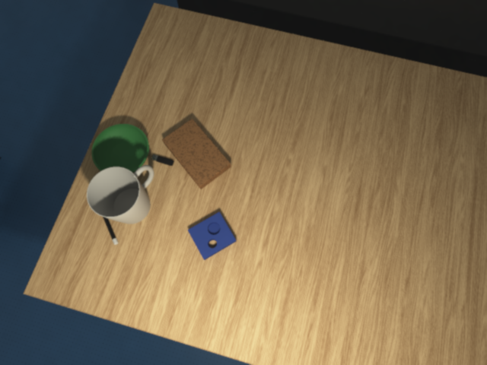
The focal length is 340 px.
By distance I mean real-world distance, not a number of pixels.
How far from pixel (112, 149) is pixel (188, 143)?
about 0.17 metres

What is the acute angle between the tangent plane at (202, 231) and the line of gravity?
about 90 degrees

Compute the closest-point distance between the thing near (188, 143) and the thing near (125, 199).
about 0.06 metres

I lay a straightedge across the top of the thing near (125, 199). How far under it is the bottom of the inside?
about 0.10 metres

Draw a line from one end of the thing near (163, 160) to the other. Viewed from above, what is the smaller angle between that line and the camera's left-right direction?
about 18 degrees

